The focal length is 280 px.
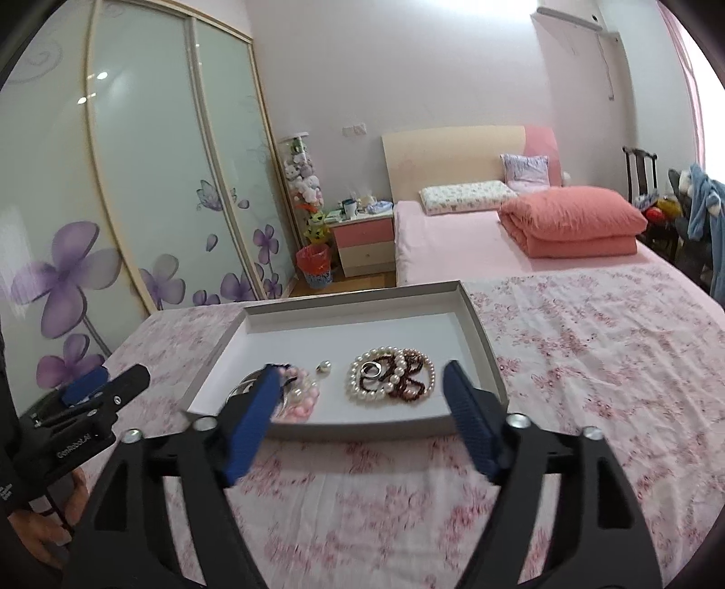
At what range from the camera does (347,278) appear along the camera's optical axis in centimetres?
218.6

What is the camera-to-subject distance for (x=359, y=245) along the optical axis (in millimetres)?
2041

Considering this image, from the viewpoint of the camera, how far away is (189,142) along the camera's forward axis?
1.11 meters

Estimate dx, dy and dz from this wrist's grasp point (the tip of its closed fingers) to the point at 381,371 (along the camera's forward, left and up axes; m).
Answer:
(0.159, -0.020, -0.046)

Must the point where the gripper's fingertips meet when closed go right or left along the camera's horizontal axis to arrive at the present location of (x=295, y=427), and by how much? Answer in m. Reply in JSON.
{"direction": "left", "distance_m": 0.057}

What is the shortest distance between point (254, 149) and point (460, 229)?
5.037ft

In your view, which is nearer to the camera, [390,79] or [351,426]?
[351,426]

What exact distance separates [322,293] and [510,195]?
4.947 ft

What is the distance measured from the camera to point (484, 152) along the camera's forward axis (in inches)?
71.71

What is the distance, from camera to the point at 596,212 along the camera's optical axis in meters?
0.85

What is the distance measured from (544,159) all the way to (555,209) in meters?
1.22

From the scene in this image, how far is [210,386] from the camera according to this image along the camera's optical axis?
0.30 m

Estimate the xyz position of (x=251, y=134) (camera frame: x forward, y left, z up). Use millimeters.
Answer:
(1699, 814, 1174)

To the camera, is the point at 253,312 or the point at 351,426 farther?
the point at 253,312

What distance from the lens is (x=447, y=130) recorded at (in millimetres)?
1797

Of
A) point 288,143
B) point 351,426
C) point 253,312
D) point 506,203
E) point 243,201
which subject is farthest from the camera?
point 288,143

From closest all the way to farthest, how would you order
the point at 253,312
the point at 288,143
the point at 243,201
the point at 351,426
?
the point at 351,426 < the point at 253,312 < the point at 243,201 < the point at 288,143

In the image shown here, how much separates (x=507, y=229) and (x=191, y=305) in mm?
1631

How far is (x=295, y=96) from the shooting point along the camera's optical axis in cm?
180.9

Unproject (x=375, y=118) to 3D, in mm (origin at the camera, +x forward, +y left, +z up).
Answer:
(1864, -108, 1357)

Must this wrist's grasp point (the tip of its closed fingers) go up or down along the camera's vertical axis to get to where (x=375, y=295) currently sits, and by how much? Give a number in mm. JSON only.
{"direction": "up", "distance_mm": 34}

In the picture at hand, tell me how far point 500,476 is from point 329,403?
228mm

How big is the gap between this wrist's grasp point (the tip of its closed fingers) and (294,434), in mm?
140

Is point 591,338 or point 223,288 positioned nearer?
point 591,338

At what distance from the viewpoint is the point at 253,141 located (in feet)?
5.65

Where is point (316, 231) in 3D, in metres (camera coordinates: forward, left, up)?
(2.149, 0.361, 0.494)

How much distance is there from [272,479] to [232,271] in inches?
58.93
